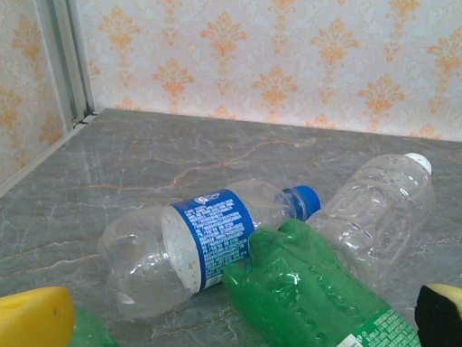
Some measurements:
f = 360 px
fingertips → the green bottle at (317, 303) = 80 mm.
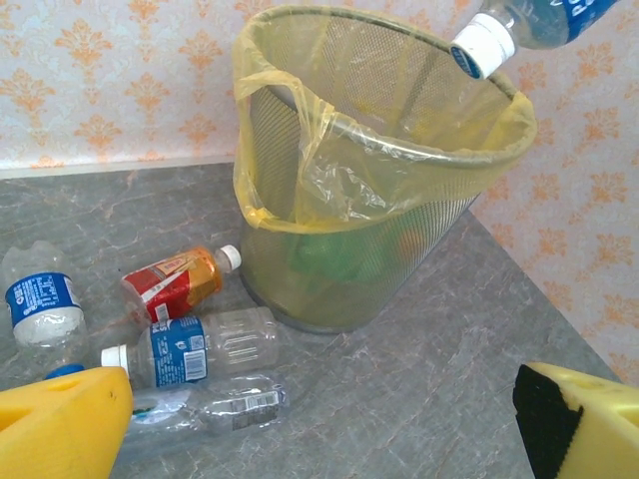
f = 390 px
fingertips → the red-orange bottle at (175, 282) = 340 mm.
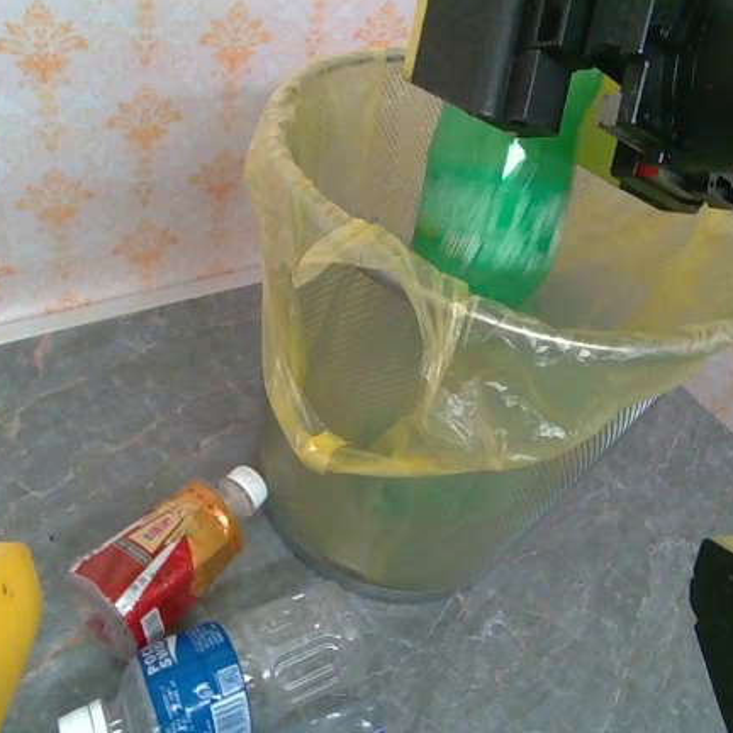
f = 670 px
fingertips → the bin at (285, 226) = 197 mm.
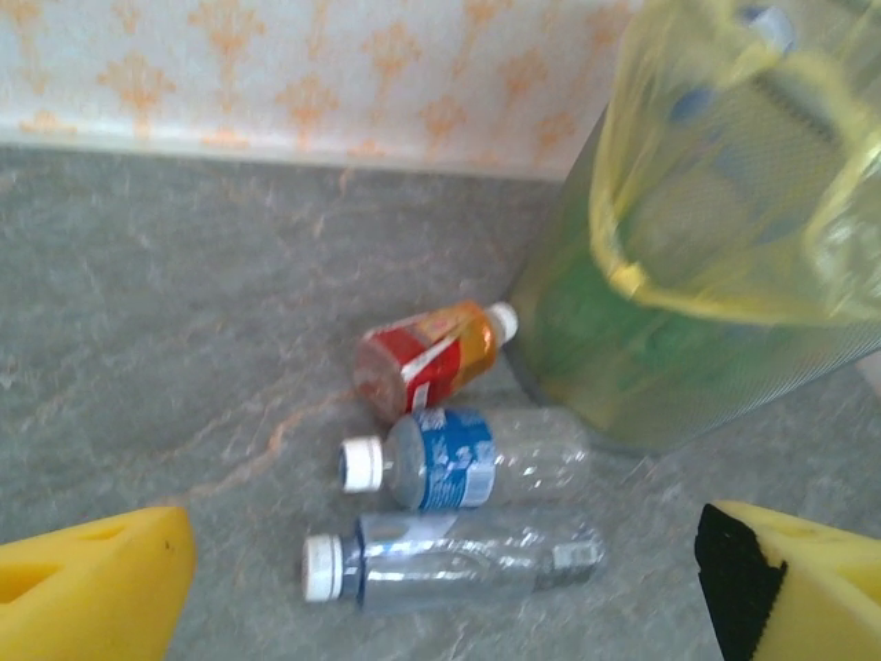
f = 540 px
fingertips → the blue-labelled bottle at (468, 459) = 234 mm.
